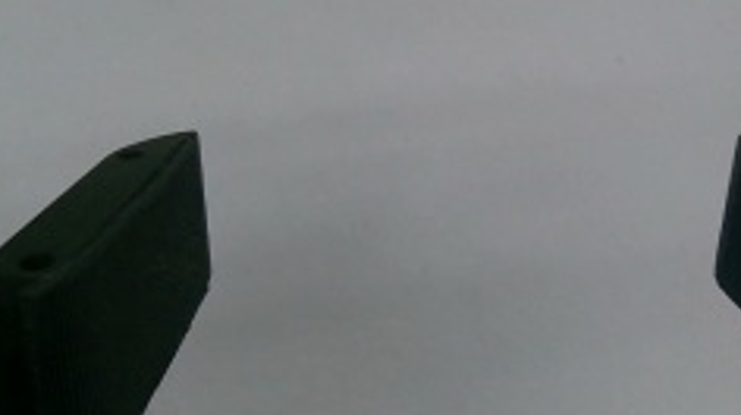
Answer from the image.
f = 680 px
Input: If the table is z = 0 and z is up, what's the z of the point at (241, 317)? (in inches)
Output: around 0.0 inches
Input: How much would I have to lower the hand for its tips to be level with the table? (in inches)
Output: around 3.4 inches
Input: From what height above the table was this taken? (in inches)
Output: around 7.3 inches
